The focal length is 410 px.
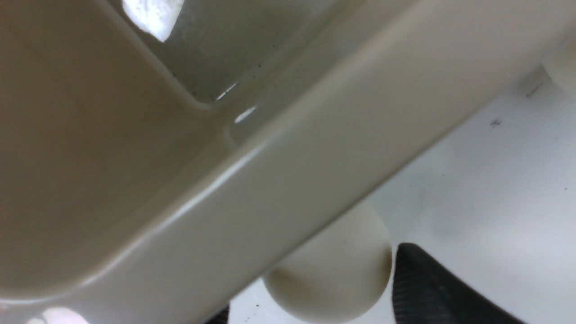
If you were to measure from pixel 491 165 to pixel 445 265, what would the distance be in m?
0.037

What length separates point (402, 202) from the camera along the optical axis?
139 millimetres

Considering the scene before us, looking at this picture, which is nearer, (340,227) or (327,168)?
(327,168)

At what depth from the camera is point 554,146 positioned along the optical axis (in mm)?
133

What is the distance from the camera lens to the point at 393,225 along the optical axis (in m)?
0.141

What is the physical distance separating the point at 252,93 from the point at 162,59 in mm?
32

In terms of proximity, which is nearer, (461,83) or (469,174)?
(461,83)

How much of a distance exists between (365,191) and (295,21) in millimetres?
97

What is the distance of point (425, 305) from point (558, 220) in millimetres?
75

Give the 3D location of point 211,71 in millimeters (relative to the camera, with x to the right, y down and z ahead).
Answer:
(-28, -32, 135)

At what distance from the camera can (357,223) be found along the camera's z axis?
11.9cm

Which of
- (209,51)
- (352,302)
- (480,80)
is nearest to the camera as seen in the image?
(480,80)

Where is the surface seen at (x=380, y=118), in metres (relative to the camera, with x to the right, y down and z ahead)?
(0.010, -0.006, 0.047)

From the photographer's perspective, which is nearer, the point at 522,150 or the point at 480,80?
the point at 480,80

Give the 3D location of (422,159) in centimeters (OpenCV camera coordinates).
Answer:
(4.2, -0.3, 13.7)

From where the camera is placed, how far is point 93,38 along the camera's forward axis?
0.132 m

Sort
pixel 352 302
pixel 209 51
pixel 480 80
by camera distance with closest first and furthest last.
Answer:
1. pixel 480 80
2. pixel 352 302
3. pixel 209 51

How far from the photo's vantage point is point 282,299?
0.386 feet

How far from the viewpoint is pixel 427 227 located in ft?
0.460

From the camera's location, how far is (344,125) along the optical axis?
4.7cm

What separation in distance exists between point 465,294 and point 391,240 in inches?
2.21

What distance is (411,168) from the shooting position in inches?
5.41

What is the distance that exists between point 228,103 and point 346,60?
9.1 centimetres
